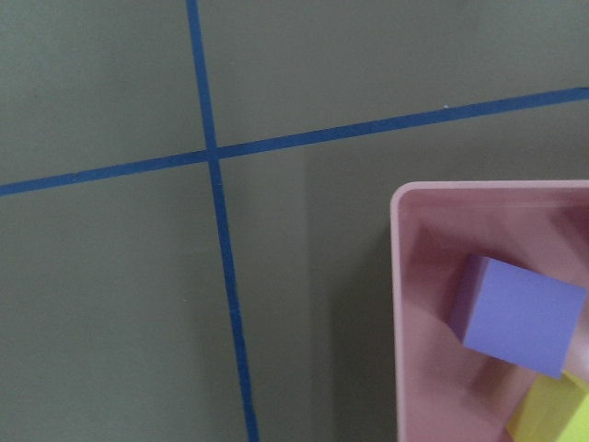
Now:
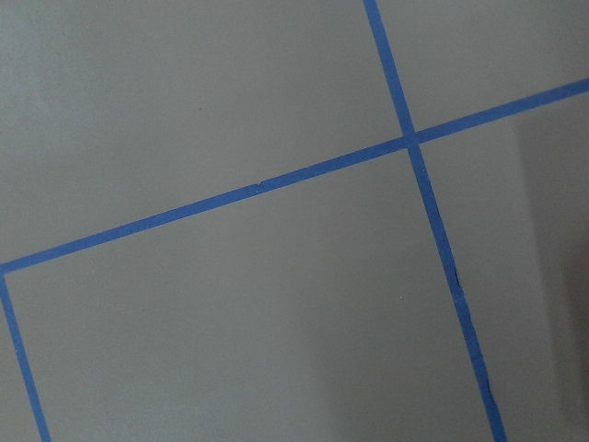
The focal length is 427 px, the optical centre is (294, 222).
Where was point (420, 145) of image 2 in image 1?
[218, 160]
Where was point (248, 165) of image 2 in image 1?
[69, 156]
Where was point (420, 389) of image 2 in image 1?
[190, 388]
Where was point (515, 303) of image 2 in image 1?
[283, 321]
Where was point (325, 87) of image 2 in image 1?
[144, 94]
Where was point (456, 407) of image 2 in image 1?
[219, 410]
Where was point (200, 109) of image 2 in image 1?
[36, 98]
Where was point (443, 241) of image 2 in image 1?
[227, 253]
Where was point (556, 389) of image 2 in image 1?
[308, 409]
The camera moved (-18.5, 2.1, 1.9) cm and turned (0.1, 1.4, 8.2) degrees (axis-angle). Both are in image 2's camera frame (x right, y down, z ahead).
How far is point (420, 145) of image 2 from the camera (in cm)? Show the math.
Same point in image 1: (218, 160)
Lens distortion: small
Corrected for the turn = (218, 160) rotated by (-0.1, -1.4, -8.2) degrees = (199, 173)
Parallax in x = 199 − 420 = -221 px
Pixels from centre = 199 − 294 = -95 px
Depth = (focal length × move right − pixels from centre × move ahead) / parallax = (427 × (-18.5) − (-95) × 1.9) / (-221) = (-7899.5 − (-180.5)) / (-221) = -7719 / (-221) = 34.9 cm
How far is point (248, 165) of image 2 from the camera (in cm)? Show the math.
Same point in image 1: (69, 156)
Lens distortion: small
Corrected for the turn = (69, 156) rotated by (-0.1, -1.4, -8.2) degrees = (48, 190)
Parallax in x = 48 − 248 = -200 px
Pixels from centre = 48 − 294 = -246 px
Depth = (focal length × move right − pixels from centre × move ahead) / parallax = (427 × (-18.5) − (-246) × 1.9) / (-200) = (-7899.5 − (-467.4)) / (-200) = -7432.1 / (-200) = 37.2 cm
